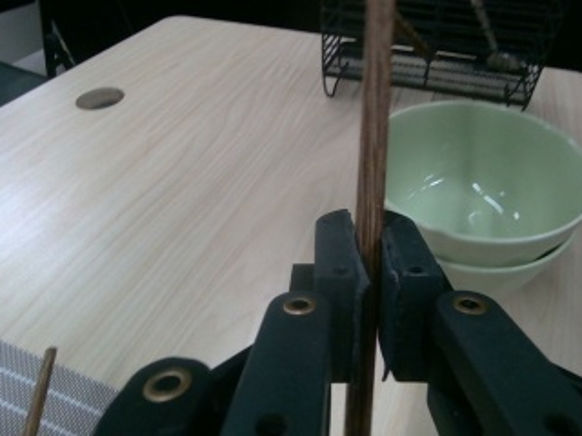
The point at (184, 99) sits 43.8 centimeters from the camera.
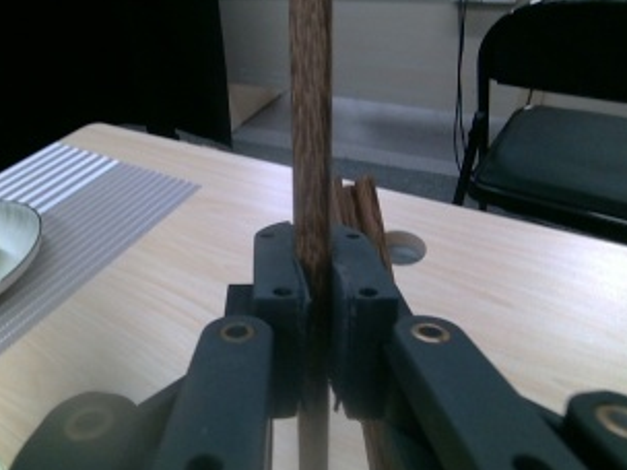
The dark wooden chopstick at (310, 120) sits 8.6 centimeters from the camera.
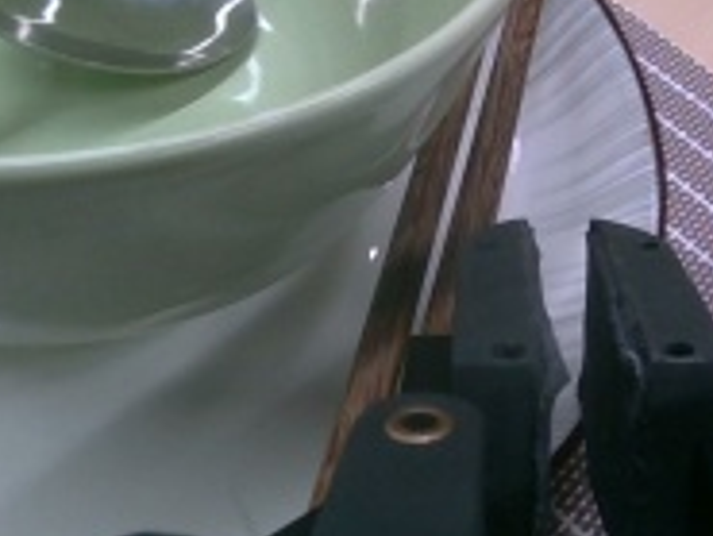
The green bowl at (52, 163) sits 6.8 centimeters from the camera.
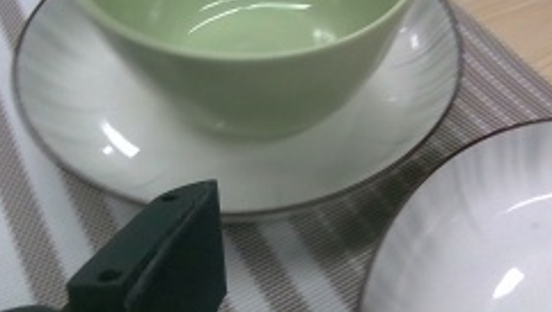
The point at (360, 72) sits 17.5 centimeters from the camera.
